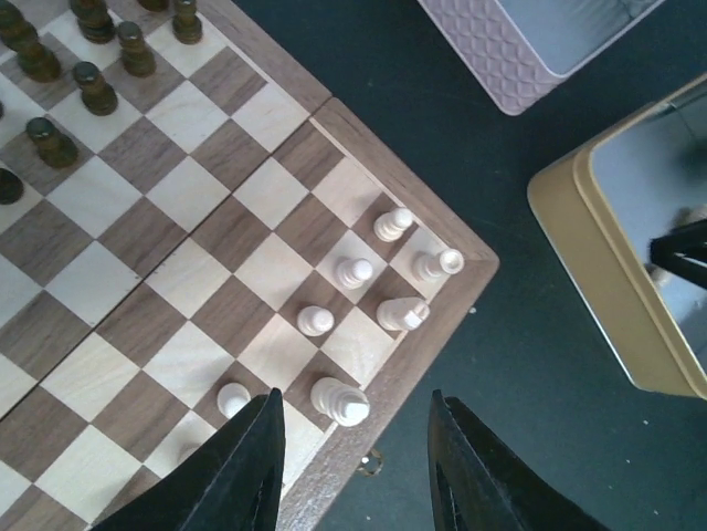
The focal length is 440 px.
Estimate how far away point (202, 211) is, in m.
0.220
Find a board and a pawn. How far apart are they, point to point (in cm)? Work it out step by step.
Board: pixel (162, 260), depth ~ 21.1 cm
Pawn: pixel (57, 149), depth ~ 19.3 cm
Difference across the image ~ 6.4 cm
Depth difference = 21.1 - 19.3 = 1.8 cm
Distance = sqrt(difference across the image**2 + depth difference**2) = sqrt(6.4**2 + 1.8**2) = 6.6 cm
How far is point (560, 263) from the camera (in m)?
0.311
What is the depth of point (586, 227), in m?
0.275
